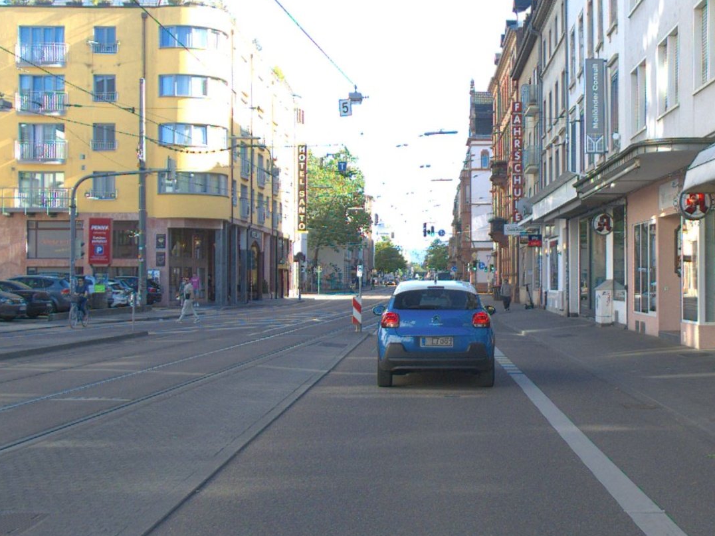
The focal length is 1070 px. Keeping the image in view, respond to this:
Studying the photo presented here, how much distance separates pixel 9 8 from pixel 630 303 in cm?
4993

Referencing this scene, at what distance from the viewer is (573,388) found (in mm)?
15200

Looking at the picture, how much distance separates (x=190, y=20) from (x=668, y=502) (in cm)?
6024

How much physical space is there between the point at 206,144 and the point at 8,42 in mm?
12824

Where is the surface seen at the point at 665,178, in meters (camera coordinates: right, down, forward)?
(7.01, -1.95, 23.93)

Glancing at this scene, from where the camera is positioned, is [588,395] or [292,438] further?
[588,395]

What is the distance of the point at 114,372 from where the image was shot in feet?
65.1

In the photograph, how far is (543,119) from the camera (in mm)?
51310

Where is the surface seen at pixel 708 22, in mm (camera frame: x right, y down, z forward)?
(6783, -4552, 20223)

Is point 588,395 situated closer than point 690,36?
Yes

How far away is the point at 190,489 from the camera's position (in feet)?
25.8

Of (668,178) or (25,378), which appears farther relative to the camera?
(668,178)

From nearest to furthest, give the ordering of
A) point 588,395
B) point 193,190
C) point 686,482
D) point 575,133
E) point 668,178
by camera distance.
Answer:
point 686,482
point 588,395
point 668,178
point 575,133
point 193,190

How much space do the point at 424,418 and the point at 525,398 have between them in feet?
7.75

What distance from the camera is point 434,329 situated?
14.6 meters

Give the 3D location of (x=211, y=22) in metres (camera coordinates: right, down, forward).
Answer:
(-8.59, -13.93, 64.75)

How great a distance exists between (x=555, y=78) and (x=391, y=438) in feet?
124

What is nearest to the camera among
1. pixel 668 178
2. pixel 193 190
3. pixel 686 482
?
pixel 686 482

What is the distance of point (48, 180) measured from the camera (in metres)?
65.5

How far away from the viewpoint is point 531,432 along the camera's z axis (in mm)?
10745

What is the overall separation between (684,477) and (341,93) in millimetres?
19248

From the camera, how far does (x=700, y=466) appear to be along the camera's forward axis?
8.60m

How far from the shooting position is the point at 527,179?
197ft
